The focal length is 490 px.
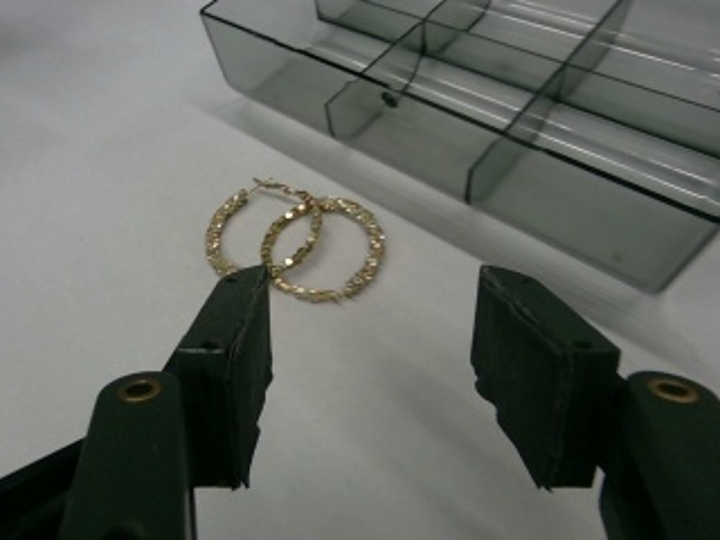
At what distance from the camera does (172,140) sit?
0.210m

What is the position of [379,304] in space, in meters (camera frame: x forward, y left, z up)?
(0.157, -0.006, -0.011)

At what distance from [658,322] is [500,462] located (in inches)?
2.47

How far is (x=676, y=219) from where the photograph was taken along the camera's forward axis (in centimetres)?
11.7

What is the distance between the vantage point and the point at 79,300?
0.169 m

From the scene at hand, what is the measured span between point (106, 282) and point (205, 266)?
1.47 inches

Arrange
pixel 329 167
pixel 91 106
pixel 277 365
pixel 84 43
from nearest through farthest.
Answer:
pixel 277 365
pixel 329 167
pixel 91 106
pixel 84 43

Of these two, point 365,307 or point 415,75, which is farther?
point 415,75

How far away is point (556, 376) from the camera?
72 millimetres

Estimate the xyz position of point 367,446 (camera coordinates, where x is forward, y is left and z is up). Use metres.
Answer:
(0.133, -0.002, -0.048)

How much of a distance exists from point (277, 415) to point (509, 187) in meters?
0.094

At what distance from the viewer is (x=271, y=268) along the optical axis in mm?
168

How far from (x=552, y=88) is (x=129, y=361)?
0.171m

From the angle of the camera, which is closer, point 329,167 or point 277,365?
point 277,365

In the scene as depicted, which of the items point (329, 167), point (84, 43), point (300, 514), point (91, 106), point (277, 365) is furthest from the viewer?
point (84, 43)

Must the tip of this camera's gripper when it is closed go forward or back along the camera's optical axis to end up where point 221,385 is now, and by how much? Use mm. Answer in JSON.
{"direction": "back", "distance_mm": 45}

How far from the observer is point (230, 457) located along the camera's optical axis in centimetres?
6.9

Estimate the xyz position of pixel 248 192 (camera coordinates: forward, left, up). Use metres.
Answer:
(0.188, 0.044, 0.030)

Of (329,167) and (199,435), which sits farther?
(329,167)

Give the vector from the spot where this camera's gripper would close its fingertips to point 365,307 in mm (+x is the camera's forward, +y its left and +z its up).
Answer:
(44, 0, -3)

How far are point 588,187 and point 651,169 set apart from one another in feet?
0.206

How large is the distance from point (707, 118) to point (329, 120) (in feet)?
0.419

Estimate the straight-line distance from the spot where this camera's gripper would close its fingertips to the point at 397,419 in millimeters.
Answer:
42

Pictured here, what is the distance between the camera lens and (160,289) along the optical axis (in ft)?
0.550

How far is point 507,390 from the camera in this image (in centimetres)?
8.7

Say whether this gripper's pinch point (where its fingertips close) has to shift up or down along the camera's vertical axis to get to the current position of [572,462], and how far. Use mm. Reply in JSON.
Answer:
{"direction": "down", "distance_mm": 20}

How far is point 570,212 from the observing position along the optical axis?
13.7 cm
